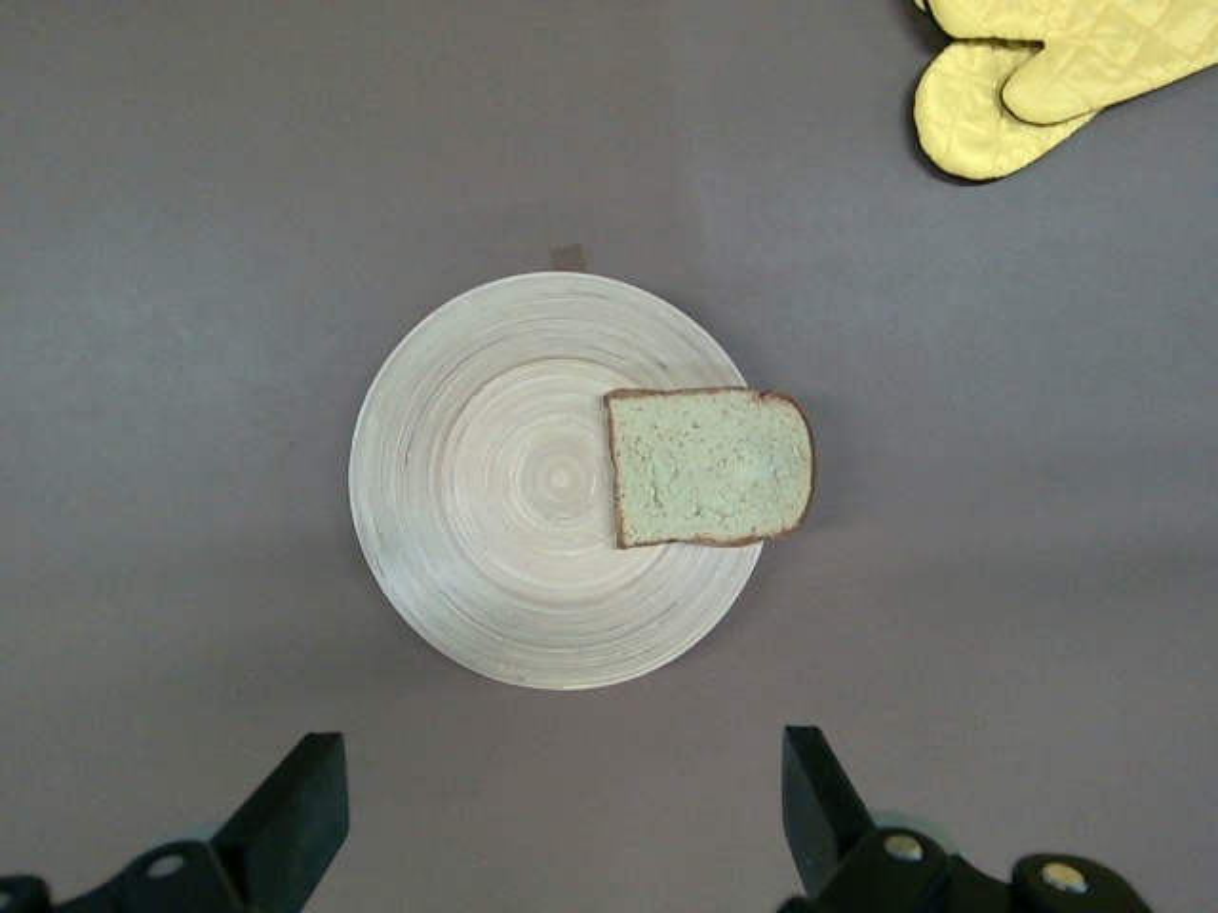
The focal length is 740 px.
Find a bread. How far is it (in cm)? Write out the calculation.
Location: (712, 465)
Opposite edges: (612, 468), (812, 465)
Apparent span = √((812 − 612)² + (468 − 465)²) = 200 px
Real span ≈ 14.0 cm
Depth = focal length × real span / apparent span = 740 × 14.0 / 200 = 51.8 cm
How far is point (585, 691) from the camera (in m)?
0.582
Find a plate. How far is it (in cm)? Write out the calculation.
Location: (480, 447)
Opposite edges: (532, 274), (571, 687)
Apparent span = √((571 − 532)² + (687 − 274)²) = 415 px
Real span ≈ 30.0 cm
Depth = focal length × real span / apparent span = 740 × 30.0 / 415 = 53.5 cm
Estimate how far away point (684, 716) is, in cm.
58.2
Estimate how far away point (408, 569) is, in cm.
54.3
